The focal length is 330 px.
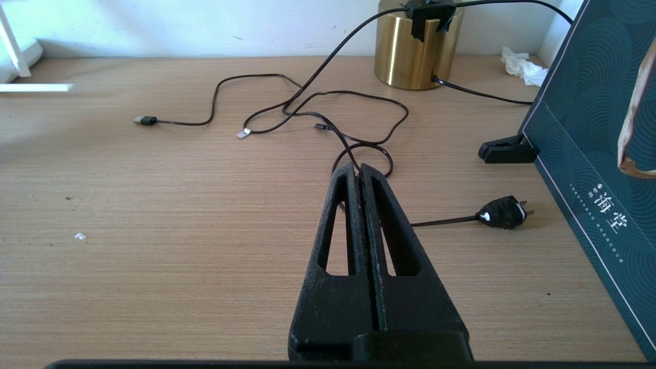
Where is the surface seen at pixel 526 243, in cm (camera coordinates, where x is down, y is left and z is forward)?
(5.9, -19.3, 32.7)

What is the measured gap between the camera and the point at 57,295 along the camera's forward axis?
28.9 centimetres

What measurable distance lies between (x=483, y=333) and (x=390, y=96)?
0.343 m

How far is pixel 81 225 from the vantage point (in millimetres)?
341

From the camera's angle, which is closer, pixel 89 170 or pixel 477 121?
pixel 89 170

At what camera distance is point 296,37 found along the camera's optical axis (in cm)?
56.3

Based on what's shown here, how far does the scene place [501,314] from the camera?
0.911 feet

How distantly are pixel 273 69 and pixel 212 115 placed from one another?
0.146 m

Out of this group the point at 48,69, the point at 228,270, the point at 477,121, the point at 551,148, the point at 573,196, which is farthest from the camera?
the point at 48,69

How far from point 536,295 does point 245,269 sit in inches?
10.23

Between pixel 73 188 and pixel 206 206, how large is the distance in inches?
6.44

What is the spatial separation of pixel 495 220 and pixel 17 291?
0.448 meters

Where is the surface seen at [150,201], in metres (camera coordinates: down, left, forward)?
(0.019, 0.197, 0.361)

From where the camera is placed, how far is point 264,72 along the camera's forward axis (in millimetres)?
547

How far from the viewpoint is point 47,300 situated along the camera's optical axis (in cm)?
28.6

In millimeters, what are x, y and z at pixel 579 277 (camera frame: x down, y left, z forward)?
(86, -229, 303)

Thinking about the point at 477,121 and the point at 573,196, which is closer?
the point at 573,196

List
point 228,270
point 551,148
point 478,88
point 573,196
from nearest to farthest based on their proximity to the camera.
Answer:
point 228,270, point 573,196, point 551,148, point 478,88

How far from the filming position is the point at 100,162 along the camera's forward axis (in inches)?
15.93

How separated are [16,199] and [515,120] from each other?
62.0 cm

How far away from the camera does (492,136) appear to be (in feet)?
1.425

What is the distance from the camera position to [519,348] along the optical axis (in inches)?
10.19

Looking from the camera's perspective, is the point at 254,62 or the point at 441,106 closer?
the point at 441,106
